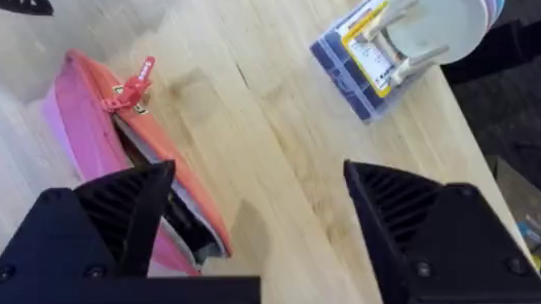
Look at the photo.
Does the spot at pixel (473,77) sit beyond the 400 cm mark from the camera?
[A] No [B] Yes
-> A
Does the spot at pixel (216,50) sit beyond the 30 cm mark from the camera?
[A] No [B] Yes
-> B
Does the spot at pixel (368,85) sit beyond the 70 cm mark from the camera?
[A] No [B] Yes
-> A
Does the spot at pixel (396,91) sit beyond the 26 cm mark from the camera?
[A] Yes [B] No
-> A
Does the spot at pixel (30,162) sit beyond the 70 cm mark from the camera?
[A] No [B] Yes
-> A
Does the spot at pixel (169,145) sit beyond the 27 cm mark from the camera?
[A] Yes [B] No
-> A
